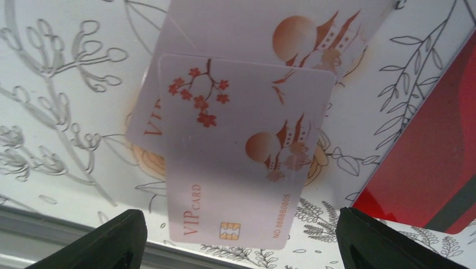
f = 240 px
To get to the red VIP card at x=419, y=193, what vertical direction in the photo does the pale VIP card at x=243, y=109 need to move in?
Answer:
Down
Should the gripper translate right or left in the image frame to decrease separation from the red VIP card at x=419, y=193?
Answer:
Right
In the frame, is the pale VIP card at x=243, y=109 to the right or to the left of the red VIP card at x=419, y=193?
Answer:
Left
